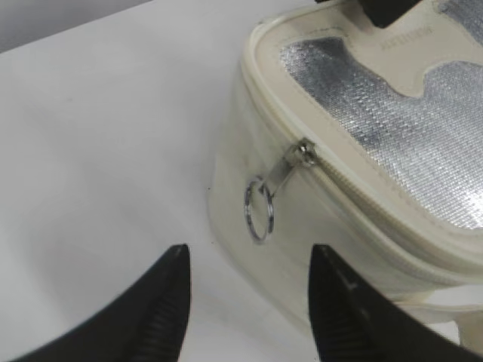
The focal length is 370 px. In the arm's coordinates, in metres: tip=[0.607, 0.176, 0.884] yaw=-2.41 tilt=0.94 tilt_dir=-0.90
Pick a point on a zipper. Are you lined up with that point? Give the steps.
Zipper: pixel (306, 153)
Spot straight below the gripper: (228, 333)
Error right in the picture ≈ 0.022 m
Error up in the picture ≈ 0.044 m
Picture right, in the arm's axes = (cos(yaw), sin(yaw)) = (cos(-2.41), sin(-2.41)) = (-0.744, -0.668)
Picture up, in the arm's axes = (-sin(yaw), cos(yaw)) = (0.668, -0.744)
Move = error right * picture right + error up * picture up = 0.022 * (-0.744, -0.668) + 0.044 * (0.668, -0.744) = (0.013, -0.047) m
Target = tip + move = (0.607, 0.176) + (0.013, -0.047) = (0.620, 0.129) m
Distance to move = sqrt(0.013^2 + (-0.047)^2) = 0.049 m
Lined up (within 0.02 m)? 0.049 >= 0.02, so no
